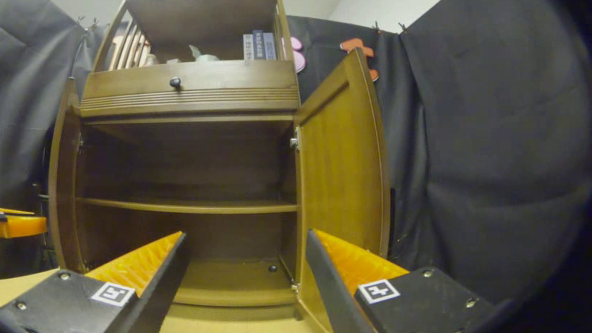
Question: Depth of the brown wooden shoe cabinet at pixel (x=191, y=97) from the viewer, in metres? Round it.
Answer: 0.42 metres

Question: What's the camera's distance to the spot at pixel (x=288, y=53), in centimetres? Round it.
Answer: 53 centimetres

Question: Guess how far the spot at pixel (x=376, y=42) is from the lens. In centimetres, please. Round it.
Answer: 104 centimetres

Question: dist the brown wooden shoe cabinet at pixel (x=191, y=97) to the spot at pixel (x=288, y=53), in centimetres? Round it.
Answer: 29 centimetres

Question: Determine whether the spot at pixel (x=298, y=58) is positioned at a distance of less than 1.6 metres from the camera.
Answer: yes

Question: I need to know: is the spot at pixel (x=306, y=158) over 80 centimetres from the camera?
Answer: no

